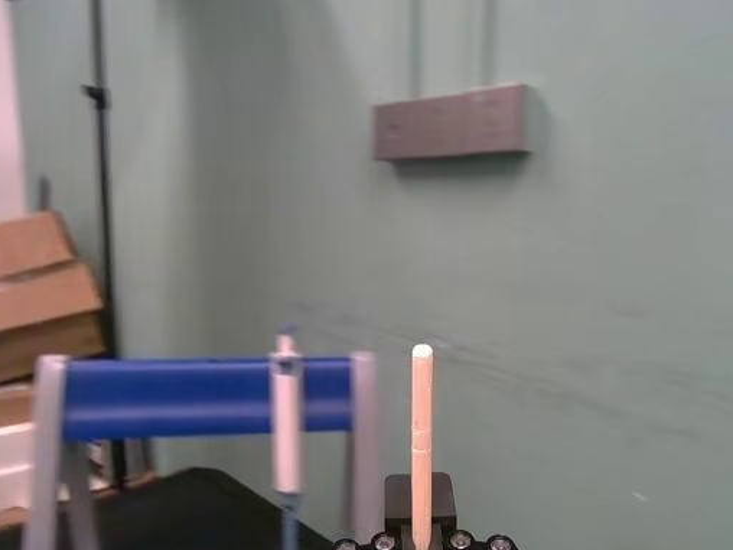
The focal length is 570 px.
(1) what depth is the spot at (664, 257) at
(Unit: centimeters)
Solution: The spot at (664, 257) sits about 65.2 centimeters away.
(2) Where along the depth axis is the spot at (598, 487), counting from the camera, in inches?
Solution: The camera is 28.7 inches from the spot at (598, 487).
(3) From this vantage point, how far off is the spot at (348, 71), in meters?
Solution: Approximately 0.992 meters.
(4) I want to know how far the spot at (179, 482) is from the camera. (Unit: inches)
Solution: I'd estimate 33.0 inches.
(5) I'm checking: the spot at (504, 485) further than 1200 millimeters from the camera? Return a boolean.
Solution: False
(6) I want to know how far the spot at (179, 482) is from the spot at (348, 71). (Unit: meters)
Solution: Roughly 0.721 meters in a straight line.
